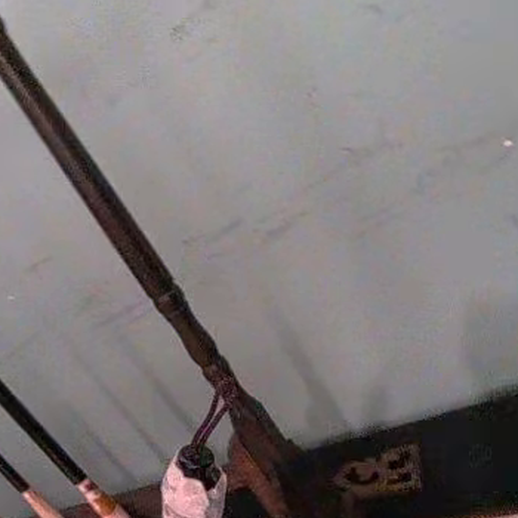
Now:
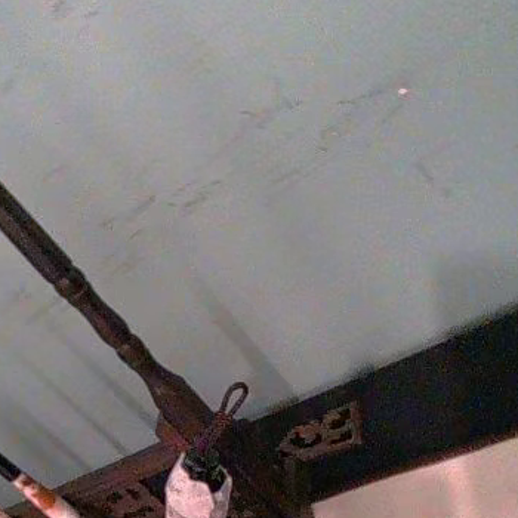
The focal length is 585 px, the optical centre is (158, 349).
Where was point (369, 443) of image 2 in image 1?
[429, 488]
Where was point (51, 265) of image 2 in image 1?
[154, 282]
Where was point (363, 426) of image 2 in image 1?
[423, 470]
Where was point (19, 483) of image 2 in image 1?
[84, 487]
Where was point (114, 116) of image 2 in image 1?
[215, 139]
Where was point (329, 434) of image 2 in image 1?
[387, 473]
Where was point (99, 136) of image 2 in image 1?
[197, 157]
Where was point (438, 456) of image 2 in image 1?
[504, 510]
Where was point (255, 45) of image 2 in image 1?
[365, 84]
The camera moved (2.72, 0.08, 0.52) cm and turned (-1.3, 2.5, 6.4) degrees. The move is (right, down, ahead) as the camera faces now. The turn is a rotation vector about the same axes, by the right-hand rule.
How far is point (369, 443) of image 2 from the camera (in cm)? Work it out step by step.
Same point in image 1: (429, 488)
Lens distortion: small
Corrected for the turn = (429, 488) rotated by (1.3, -2.5, -6.4) degrees = (410, 443)
Parallax in x = 410 − 369 = 41 px
Pixels from centre = 410 − 158 = 252 px
Depth = (focal length × move right − pixels from centre × move ahead) / parallax = (585 × 2.72 − 252 × 0.52) / 41 = (1591.2 − 131.04) / 41 = 1460.16 / 41 = 35.6 cm
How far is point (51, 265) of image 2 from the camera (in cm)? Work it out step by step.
Same point in image 1: (154, 282)
Lens distortion: small
Corrected for the turn = (154, 282) rotated by (1.3, -2.5, -6.4) degrees = (120, 271)
Parallax in x = 120 − 51 = 69 px
Pixels from centre = 120 − 158 = -38 px
Depth = (focal length × move right − pixels from centre × move ahead) / parallax = (585 × 2.72 − (-38) × 0.52) / 69 = (1591.2 − (-19.76)) / 69 = 1610.96 / 69 = 23.3 cm
